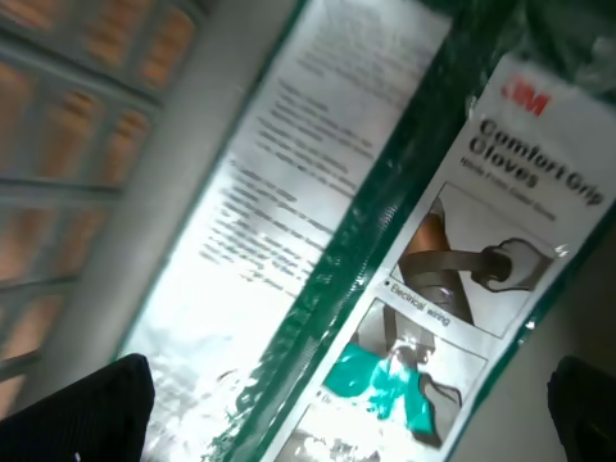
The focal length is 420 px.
point (539, 188) camera range: 13 cm
point (148, 261) camera range: 17 cm
point (105, 406) camera range: 9 cm
